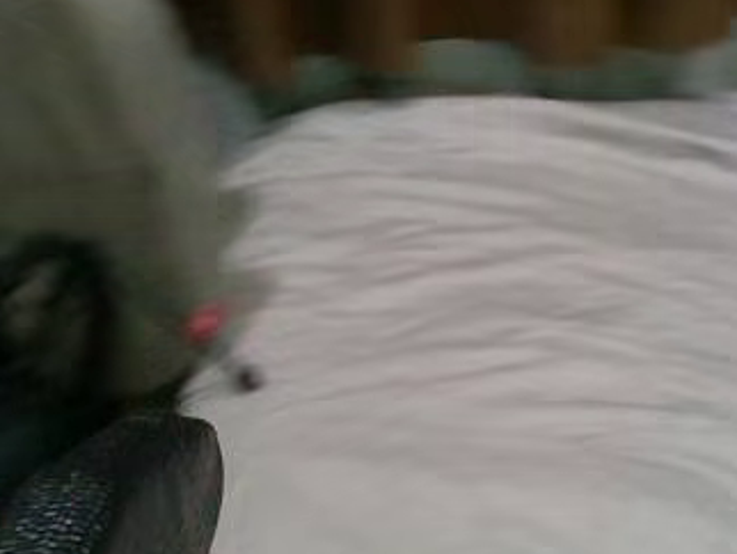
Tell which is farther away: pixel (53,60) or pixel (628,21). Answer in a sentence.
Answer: Pixel (628,21) lies farther out.
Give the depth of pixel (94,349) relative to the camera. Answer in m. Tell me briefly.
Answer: Estimated at 0.700m.
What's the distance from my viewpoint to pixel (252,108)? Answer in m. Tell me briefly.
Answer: Around 1.001m.
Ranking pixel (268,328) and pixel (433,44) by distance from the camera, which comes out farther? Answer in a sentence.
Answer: Pixel (433,44) is more distant.
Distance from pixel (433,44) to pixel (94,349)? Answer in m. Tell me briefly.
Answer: Roughly 0.517m in a straight line.
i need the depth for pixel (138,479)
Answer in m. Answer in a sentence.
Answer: I'd estimate 0.078m.
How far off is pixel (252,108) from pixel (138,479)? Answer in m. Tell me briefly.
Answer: Estimated: 0.948m.
